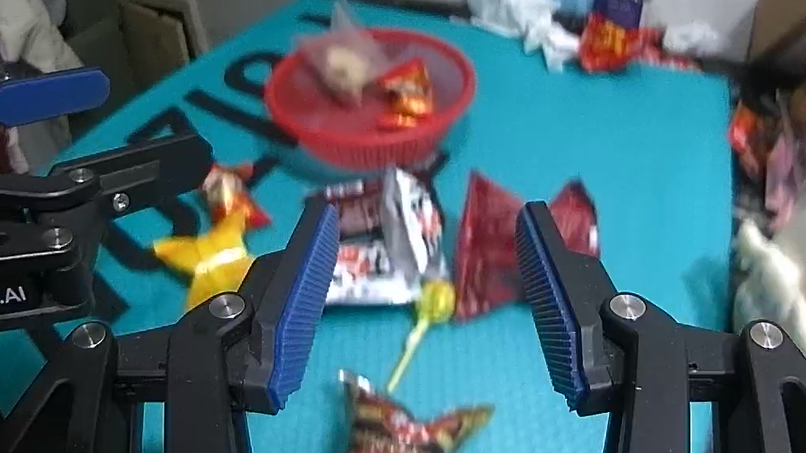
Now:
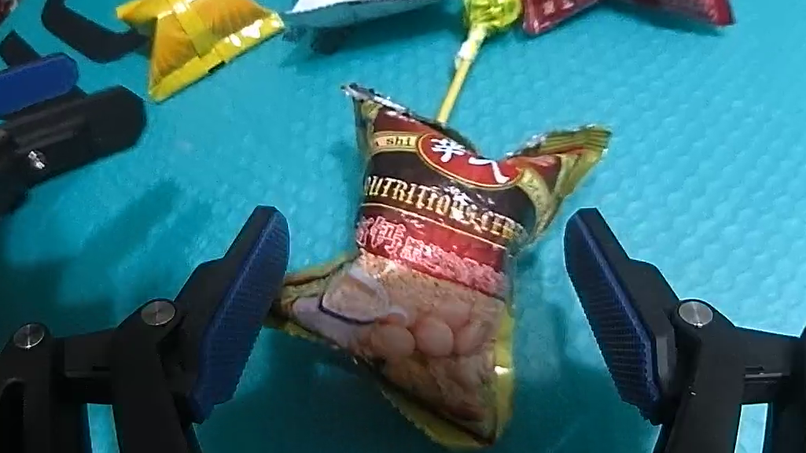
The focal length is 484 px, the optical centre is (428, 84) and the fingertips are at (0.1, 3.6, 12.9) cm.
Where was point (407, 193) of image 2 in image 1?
[374, 442]
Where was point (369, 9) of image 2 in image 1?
[351, 302]
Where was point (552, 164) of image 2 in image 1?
[456, 426]
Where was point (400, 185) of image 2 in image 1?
[371, 438]
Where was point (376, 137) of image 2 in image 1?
[358, 407]
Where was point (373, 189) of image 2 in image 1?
[357, 438]
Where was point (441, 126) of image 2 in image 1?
[394, 399]
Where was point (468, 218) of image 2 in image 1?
out of view
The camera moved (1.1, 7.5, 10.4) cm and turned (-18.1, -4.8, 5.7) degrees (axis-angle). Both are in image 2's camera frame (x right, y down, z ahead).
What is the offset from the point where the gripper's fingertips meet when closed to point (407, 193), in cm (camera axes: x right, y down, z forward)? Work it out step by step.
Match in image 1: (374, 442)
Lens distortion: too large to triangulate
Depth ~ 11.2 cm
Right of the camera = (x - centre x) * depth / focal length = (407 - 428) * 11.2 / 484 = -0.5 cm
Down from the camera = (y - centre y) * depth / focal length = (193 - 84) * 11.2 / 484 = 2.5 cm
Offset = (right, down, depth) - fingertips = (-0.5, 2.5, 11.2) - (0.1, 3.6, 12.9) = (-0.6, -1.1, -1.7) cm
Between the fingers? maybe
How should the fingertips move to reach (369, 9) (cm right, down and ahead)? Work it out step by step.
Match in image 1: (351, 302)
Lens distortion: too large to triangulate
Depth ~ 19.9 cm
Right of the camera = (x - centre x) * depth / focal length = (369 - 428) * 19.9 / 484 = -2.4 cm
Down from the camera = (y - centre y) * depth / focal length = (9 - 84) * 19.9 / 484 = -3.1 cm
Offset = (right, down, depth) - fingertips = (-2.4, -3.1, 19.9) - (0.1, 3.6, 12.9) = (-2.5, -6.7, 7.0) cm
Between the fingers? no
